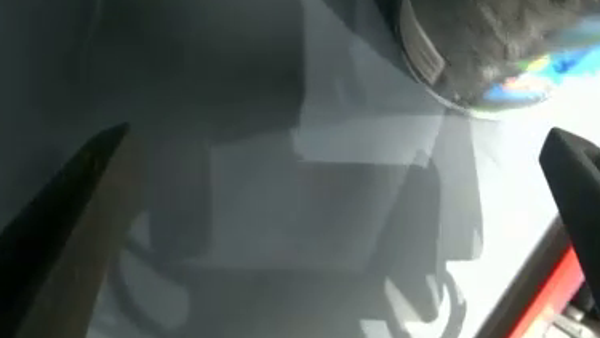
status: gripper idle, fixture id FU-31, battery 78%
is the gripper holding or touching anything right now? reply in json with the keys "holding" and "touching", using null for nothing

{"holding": null, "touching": null}

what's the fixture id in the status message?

the fixture id is FU-31.

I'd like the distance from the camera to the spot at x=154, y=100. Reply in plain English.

It's roughly 7 inches from the lens.

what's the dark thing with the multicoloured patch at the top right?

it's a dark, rounded object with a bright multicoloured patch on it, but it's too blurry and cut off to say exactly what it is.

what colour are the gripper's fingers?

black or very dark

